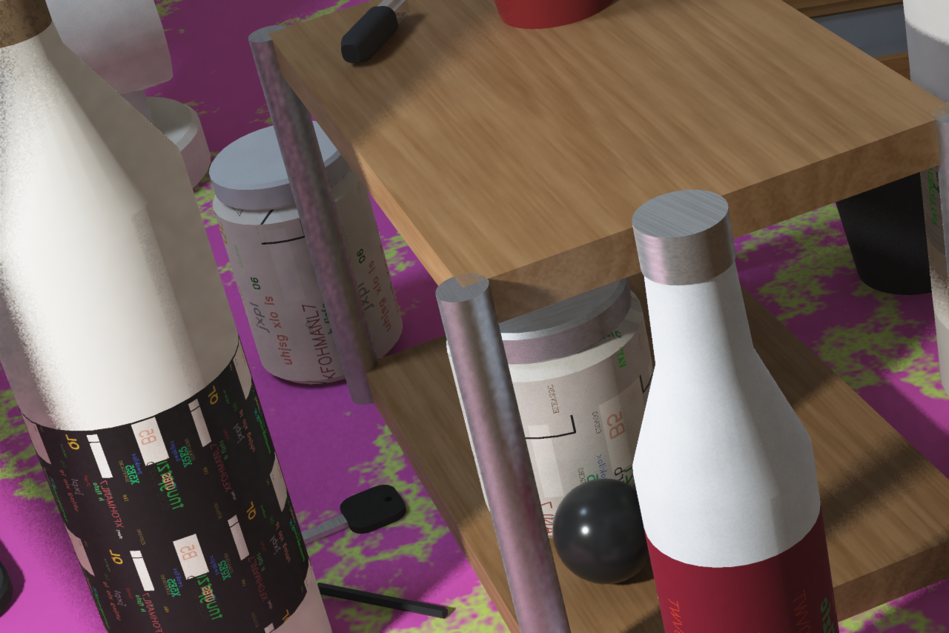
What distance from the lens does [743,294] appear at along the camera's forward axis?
95.9cm

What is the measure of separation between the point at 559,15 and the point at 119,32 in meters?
0.441

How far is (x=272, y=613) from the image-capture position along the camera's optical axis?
0.768m

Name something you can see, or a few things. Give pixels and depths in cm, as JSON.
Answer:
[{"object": "ball", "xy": [601, 531], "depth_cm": 76.2}, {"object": "key", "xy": [362, 513], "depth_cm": 89.1}]

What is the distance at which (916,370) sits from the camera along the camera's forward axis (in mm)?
904

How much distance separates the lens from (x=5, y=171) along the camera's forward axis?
2.191ft

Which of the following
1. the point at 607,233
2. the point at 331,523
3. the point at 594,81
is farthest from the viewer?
the point at 331,523

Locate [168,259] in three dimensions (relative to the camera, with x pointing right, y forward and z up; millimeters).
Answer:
(-110, 691, 20)

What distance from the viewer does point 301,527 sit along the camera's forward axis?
898 millimetres

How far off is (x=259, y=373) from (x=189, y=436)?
1.014ft

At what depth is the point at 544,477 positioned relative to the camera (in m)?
0.796

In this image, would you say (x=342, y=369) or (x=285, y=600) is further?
(x=342, y=369)

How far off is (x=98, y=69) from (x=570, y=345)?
521mm

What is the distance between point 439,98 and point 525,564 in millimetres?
201

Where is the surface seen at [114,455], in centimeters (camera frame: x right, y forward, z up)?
(-13.3, 71.2, -5.1)

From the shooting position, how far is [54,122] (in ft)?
2.187

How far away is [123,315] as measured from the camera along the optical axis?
2.250ft

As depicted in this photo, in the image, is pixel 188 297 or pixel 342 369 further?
pixel 342 369
